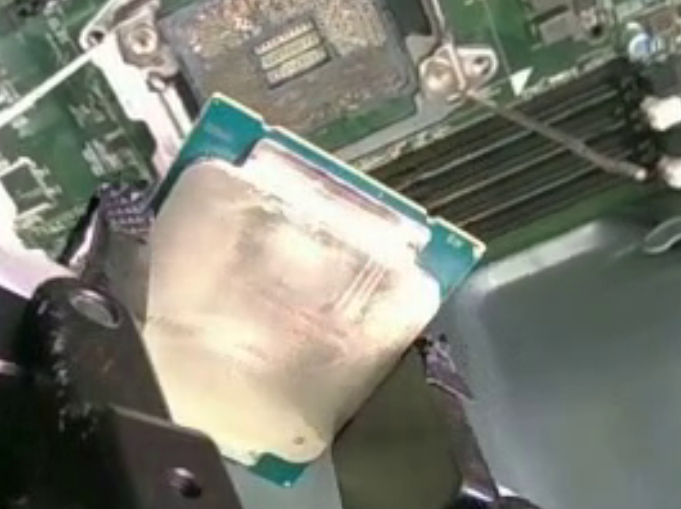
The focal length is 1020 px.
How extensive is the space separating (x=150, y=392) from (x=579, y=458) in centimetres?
18.1

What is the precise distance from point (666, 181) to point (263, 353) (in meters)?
0.201

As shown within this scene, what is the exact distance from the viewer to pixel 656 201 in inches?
12.98

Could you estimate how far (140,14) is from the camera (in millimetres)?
285

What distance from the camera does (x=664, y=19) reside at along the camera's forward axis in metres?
0.304

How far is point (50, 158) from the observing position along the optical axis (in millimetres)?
305

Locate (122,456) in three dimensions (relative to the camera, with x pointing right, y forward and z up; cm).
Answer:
(-1.8, 8.3, -1.7)

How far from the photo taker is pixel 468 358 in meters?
0.309

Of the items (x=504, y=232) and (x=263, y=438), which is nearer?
(x=263, y=438)

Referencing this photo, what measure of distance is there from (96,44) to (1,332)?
19.6cm

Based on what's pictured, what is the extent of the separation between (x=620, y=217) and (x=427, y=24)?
0.089 meters

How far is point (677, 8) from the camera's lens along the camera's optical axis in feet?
1.002

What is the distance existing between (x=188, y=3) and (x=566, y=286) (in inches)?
5.51

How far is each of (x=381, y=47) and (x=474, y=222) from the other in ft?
0.211

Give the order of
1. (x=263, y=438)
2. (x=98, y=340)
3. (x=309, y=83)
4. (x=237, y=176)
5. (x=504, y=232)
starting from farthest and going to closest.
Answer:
(x=504, y=232)
(x=309, y=83)
(x=263, y=438)
(x=237, y=176)
(x=98, y=340)

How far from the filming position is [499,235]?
0.333m

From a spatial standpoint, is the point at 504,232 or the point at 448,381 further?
the point at 504,232

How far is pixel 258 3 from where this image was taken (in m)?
0.287

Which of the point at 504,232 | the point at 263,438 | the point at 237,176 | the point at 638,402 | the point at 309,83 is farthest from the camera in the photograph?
the point at 504,232

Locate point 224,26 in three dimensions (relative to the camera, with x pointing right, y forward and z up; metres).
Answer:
(-0.033, 0.289, 0.062)

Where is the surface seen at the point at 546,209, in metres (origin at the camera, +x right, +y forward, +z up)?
(0.062, 0.329, 0.013)

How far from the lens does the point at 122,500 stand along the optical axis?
79 mm

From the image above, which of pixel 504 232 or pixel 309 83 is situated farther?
pixel 504 232
